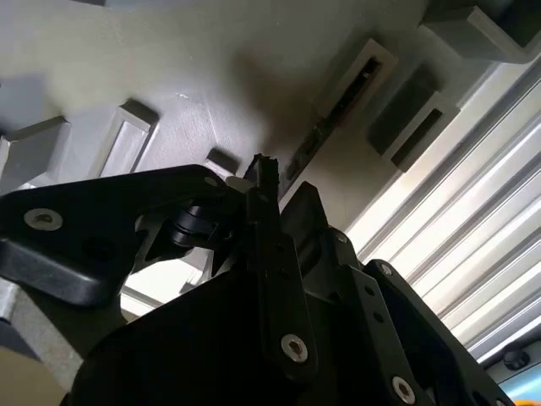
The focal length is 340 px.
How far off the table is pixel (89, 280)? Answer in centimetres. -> 11.9
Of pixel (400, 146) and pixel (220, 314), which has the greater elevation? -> pixel (220, 314)
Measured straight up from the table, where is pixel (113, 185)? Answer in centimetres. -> 8.8
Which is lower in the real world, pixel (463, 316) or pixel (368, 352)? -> pixel (463, 316)
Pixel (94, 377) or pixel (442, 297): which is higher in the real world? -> pixel (94, 377)
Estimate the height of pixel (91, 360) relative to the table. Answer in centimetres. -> 13.2
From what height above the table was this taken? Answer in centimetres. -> 16.8
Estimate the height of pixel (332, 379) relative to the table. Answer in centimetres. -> 12.6
